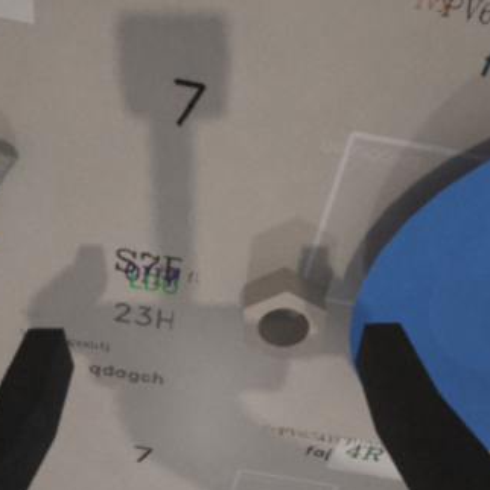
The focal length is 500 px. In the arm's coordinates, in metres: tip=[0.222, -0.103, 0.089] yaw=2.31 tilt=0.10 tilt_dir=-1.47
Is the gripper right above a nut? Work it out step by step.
Nut: pixel (288, 330)
Going straight down, the gripper lands at: (227, 213)
Gap right in the image ≈ 0.026 m
Gap up in the image ≈ -0.051 m
Image right, in the arm's axes = (cos(yaw), sin(yaw)) = (cos(2.31), sin(2.31)) = (-0.674, 0.739)
Image up, in the arm's axes = (-sin(yaw), cos(yaw)) = (-0.739, -0.674)
Move = gap right * image right + gap up * image up = 0.026 * (-0.674, 0.739) + (-0.051) * (-0.739, -0.674) = (0.020, 0.054) m
Target = tip + move = (0.222, -0.103) + (0.020, 0.054) = (0.242, -0.049) m
Length of the move = sqrt(0.020^2 + 0.054^2) = 0.058 m
Lined up (within 0.02 m)? 0.058 >= 0.02, so no
